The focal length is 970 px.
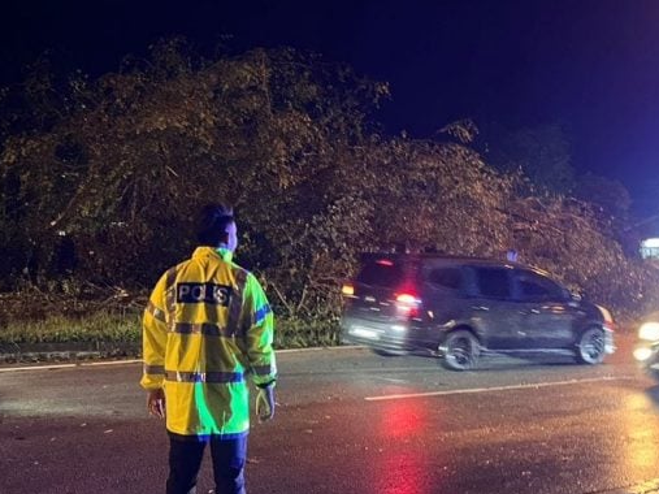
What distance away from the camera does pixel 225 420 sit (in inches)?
178

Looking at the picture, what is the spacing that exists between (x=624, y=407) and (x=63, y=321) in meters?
9.37

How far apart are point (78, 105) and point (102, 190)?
214 cm

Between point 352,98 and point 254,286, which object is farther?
point 352,98

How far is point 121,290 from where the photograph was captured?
1790 centimetres

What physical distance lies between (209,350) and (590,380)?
9.31m

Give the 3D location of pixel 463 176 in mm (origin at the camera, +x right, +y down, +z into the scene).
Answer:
(2612, -1385, 19158)

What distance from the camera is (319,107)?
18.9m

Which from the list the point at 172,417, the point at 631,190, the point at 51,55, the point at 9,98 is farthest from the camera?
the point at 631,190

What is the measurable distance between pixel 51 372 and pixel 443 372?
5116 millimetres

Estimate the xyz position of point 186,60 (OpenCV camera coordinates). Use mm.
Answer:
(-2705, -3524, 18289)

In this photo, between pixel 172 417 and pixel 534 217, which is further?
pixel 534 217

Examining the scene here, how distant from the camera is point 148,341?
461 cm

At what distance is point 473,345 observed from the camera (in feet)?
43.8

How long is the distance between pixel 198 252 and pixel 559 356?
10534mm

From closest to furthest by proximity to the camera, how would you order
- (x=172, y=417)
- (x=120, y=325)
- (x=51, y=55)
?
1. (x=172, y=417)
2. (x=120, y=325)
3. (x=51, y=55)

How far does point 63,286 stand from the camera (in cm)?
1793

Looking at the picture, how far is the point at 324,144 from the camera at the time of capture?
18.4 m

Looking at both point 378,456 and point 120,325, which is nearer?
point 378,456

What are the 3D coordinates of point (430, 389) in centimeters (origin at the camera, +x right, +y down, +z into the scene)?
(120, 169, 1159)

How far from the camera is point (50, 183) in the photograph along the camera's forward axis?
17.5 meters

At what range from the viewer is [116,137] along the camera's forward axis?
17047 mm

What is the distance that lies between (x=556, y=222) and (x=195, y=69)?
28.4ft
